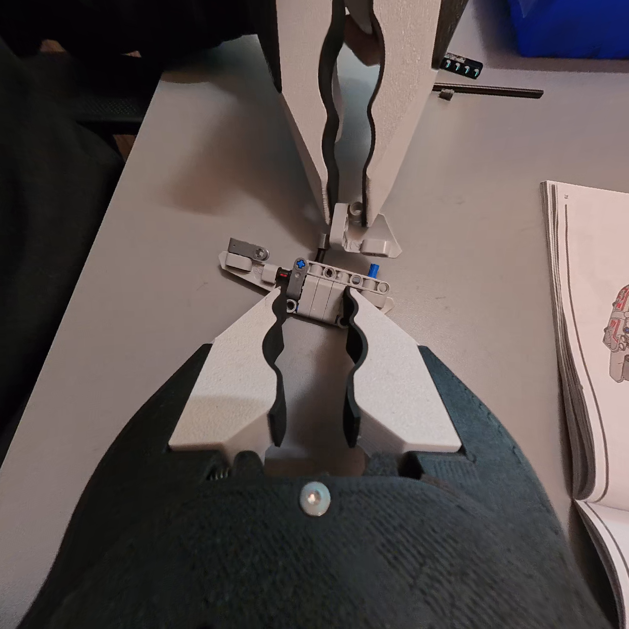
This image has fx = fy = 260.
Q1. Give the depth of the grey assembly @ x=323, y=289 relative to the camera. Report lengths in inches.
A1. That's 5.8 in.

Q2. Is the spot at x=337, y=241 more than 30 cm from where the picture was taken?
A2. No.

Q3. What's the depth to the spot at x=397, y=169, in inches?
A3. Estimated at 5.0 in.

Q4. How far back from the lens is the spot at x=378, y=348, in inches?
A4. I'd say 3.6 in.

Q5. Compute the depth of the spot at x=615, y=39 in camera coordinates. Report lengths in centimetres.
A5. The depth is 21.4 cm.

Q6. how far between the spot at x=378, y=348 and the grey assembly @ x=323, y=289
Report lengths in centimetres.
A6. It's about 6.4 cm.

